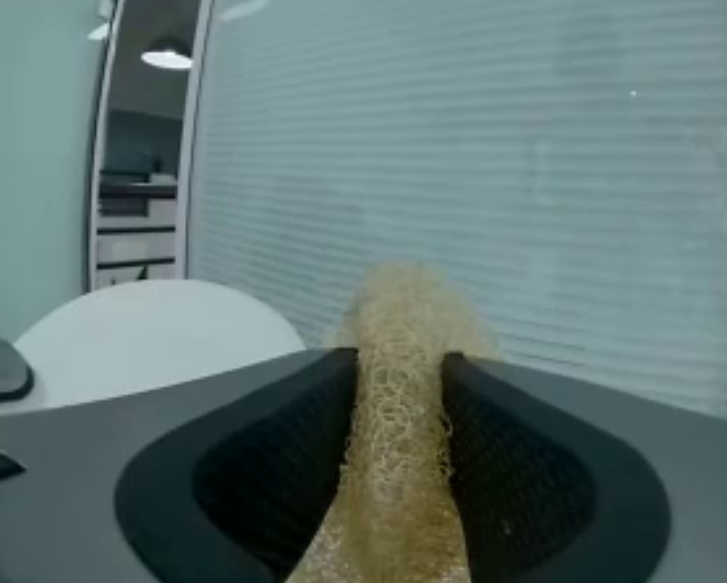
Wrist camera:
When you look at this picture and think about how far things are from the camera, which would you say is nearer, the surface at [699, 304] or the surface at [273, 105]? Answer: surface at [699, 304]
what depth is the surface at [390, 437] at
Give it in cm. Answer: 11.7
Estimate how far from the lens the surface at [636, 9] is. Give it in cm. Answer: 30.7
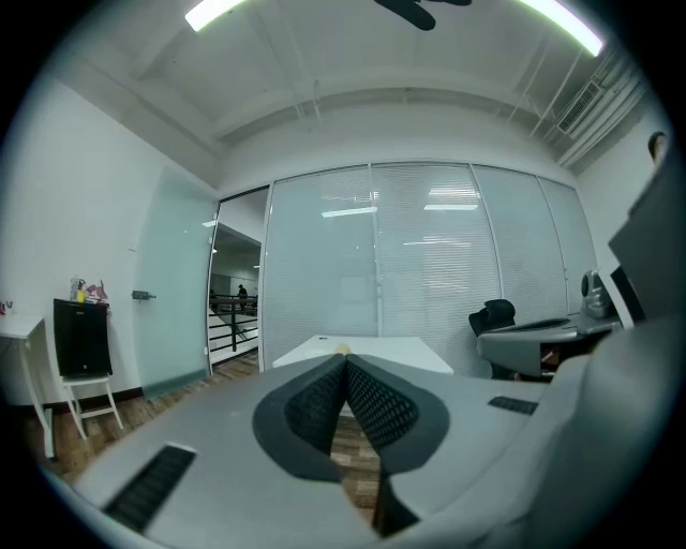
When you look at this picture and think about how far things are from the camera, which would you say is nearer, the surface at [419, 189] or the surface at [417, 359]? Answer: surface at [417, 359]
what depth is the surface at [368, 137] at
Give it in cm. Answer: 151.9
Estimate how far from the lens the surface at [475, 278] is. Give it in cm. Answer: 111.0
